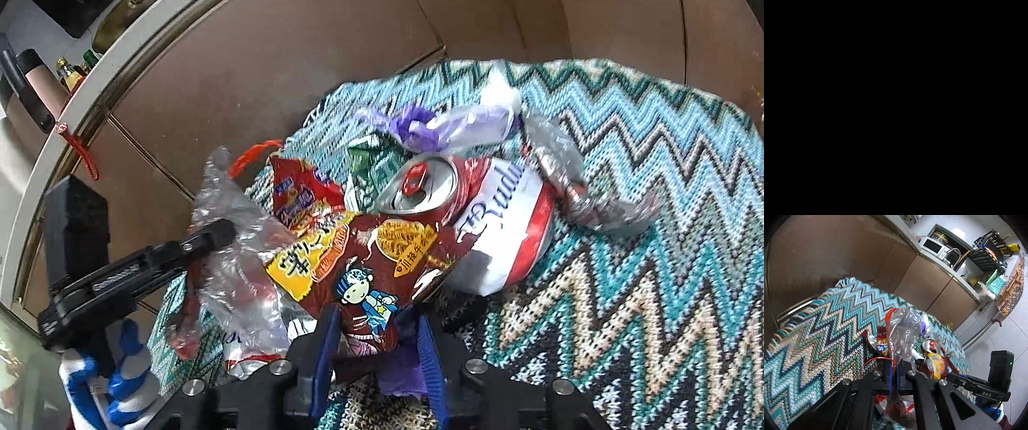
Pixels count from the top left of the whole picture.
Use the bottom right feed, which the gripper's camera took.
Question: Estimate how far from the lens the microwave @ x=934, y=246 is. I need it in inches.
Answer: 43.2 inches

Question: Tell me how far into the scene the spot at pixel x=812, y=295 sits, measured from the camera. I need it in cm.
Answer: 23.4 centimetres

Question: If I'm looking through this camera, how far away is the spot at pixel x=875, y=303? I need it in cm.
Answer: 30.9 centimetres

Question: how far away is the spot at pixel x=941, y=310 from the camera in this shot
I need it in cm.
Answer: 107.8 centimetres

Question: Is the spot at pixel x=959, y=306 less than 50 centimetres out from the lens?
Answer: nope

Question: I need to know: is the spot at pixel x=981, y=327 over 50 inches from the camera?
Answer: nope

